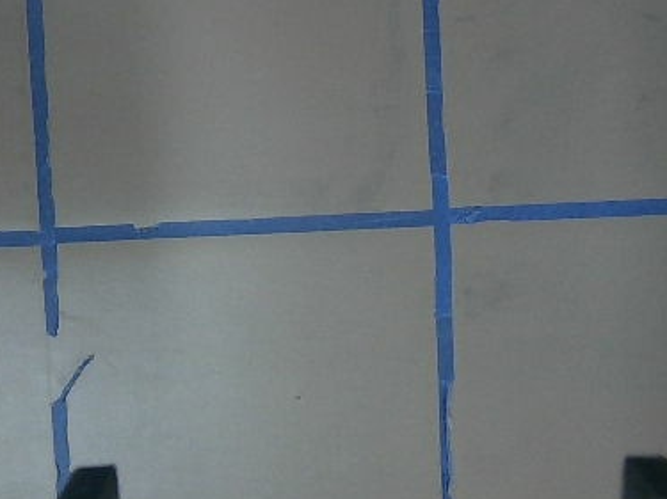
Operator: In three-dimensional space, how far apart are the spot at [196, 82] and the spot at [61, 283] in cm? Round it.
Robot: 15
Operator: How far away does the spot at [399, 166] sit from the point where this was shot in cm? Round it.
Robot: 51
Operator: I need the actual distance from the spot at [399, 166] to the spot at [440, 116], not the on-screen one. Answer in cm. Round it.
Robot: 4
Operator: how far the spot at [324, 290] from the spot at [235, 290]
Answer in cm. Round it.
Robot: 6
Operator: Depth reading at the spot at [72, 201] in cm? Round it.
Robot: 51
Operator: Tell me the distance between the camera and the spot at [324, 290]. Answer in cm. Round it.
Robot: 52
Operator: Depth to the spot at [61, 283], please. Answer in cm. Round it.
Robot: 52
